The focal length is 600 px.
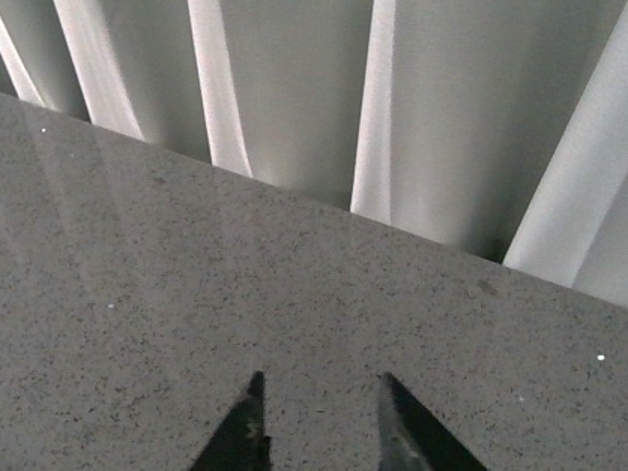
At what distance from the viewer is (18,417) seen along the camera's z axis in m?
0.340

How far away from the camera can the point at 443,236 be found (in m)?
0.452

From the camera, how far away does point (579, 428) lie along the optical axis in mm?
337

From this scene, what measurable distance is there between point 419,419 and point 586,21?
31.8 centimetres

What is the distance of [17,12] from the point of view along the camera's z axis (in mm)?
531

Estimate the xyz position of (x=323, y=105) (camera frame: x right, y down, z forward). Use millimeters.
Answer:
(6, -97, 452)

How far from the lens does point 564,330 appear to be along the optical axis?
387 mm

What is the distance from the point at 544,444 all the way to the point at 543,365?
53 millimetres

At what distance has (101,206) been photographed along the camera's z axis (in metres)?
0.486

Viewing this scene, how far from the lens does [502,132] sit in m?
0.396

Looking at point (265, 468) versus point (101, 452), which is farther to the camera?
point (101, 452)

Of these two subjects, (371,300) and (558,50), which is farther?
(371,300)

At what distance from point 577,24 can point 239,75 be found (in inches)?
8.61

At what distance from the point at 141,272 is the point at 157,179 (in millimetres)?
114

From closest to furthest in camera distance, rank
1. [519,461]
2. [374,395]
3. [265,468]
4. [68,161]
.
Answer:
[265,468] → [519,461] → [374,395] → [68,161]

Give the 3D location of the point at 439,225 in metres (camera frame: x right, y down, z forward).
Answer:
(0.090, -0.007, 0.446)

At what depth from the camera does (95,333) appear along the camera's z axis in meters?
0.387

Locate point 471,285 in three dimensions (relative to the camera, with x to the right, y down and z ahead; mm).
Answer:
(106, 34, 416)

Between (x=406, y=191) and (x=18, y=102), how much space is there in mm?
436

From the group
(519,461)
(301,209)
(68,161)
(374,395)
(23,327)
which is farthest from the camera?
(68,161)

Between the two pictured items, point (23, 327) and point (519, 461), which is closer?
point (519, 461)

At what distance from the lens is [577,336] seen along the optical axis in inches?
15.10

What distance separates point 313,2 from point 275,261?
17.9 centimetres
